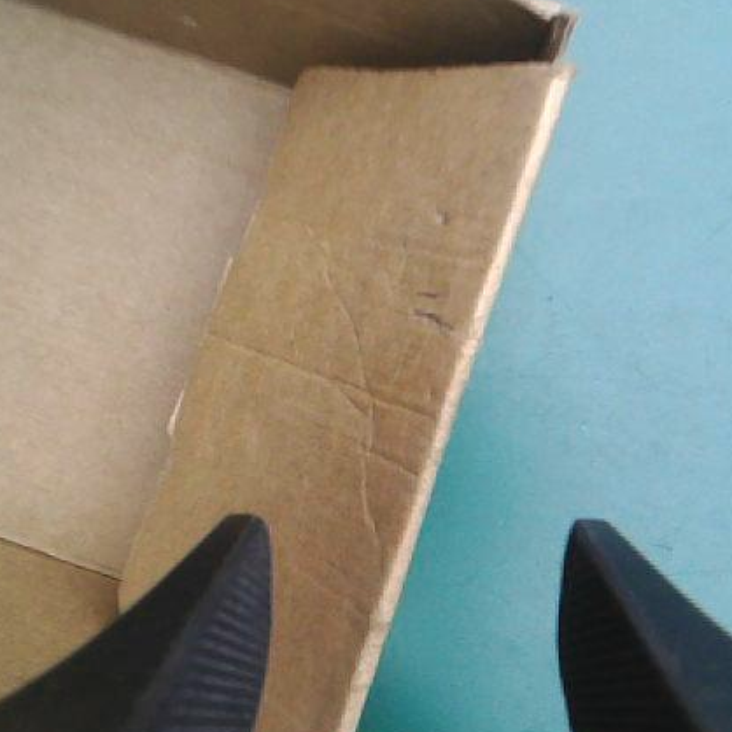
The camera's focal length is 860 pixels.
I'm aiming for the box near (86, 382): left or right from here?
left
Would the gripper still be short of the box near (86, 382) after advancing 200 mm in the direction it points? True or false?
false
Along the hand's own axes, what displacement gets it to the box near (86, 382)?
111 mm left, 41 mm down and 170 mm forward
